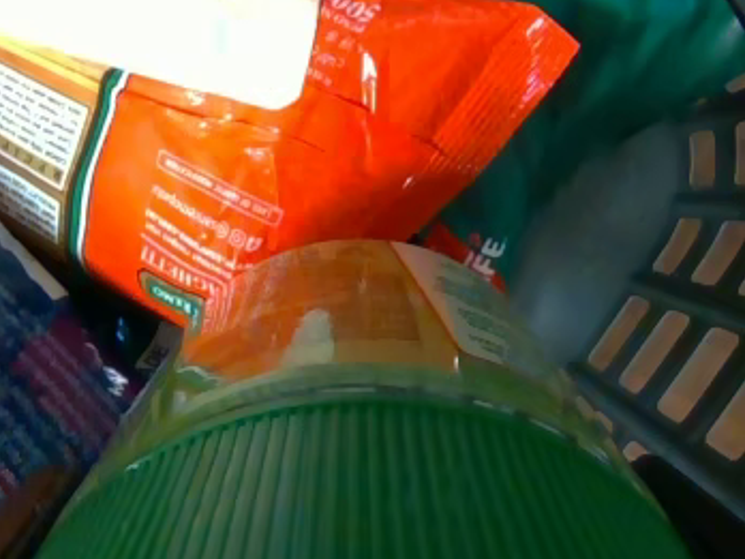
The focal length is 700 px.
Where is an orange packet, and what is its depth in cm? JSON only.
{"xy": [217, 183], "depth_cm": 13.3}
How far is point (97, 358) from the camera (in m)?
0.145
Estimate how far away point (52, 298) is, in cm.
14.8
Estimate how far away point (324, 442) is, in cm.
6.3
